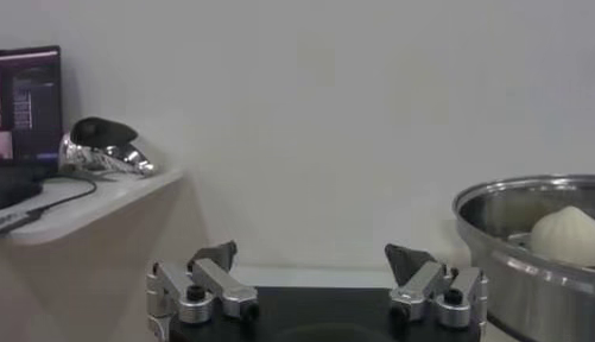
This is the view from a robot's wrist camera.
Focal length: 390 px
the steamer at column 535, row 284 camera distance ... 28.0 cm
the spot at column 555, row 118/the spot at column 523, row 309 closer to camera ... the spot at column 523, row 309
measured depth of the baozi at column 568, row 238 ... 41.1 cm
direct distance the spot at column 213, row 118–the baozi at column 568, row 238 ... 60.1 cm
measured depth of the spot at column 114, row 48 ... 78.9 cm
front-most of the spot at column 213, row 118, the spot at column 418, row 6 ... the spot at column 418, row 6
the spot at column 308, row 151 z distance from camera ... 73.6 cm
